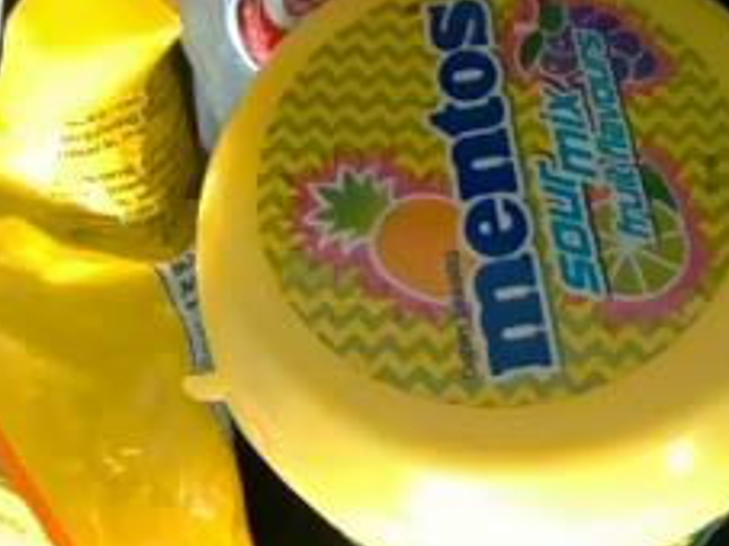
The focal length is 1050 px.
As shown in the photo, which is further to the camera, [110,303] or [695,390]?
[110,303]

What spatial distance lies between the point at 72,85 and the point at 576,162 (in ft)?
0.144

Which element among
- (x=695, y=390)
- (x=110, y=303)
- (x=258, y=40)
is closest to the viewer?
(x=695, y=390)

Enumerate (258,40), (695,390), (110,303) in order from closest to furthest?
1. (695,390)
2. (258,40)
3. (110,303)

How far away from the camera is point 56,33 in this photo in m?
0.091

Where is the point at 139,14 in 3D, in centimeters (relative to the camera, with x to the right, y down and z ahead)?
(-1.9, -2.2, 9.3)

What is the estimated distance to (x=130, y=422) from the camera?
135mm

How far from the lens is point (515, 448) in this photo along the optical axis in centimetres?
7.4

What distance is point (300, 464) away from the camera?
0.082 metres

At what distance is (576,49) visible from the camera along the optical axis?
0.083 metres

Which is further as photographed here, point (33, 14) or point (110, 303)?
point (110, 303)

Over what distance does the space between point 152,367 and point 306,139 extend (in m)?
0.060

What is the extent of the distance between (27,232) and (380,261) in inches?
2.27

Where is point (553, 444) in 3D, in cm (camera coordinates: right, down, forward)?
(1.4, 1.2, 7.4)

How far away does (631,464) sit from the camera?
7.4 cm

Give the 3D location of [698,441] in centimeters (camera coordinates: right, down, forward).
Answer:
(2.5, 1.3, 7.4)

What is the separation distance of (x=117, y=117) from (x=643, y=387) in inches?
2.32

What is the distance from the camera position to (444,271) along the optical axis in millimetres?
78

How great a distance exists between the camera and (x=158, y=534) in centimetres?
13.9

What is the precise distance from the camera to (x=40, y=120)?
0.315ft

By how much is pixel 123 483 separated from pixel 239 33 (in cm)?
6.3
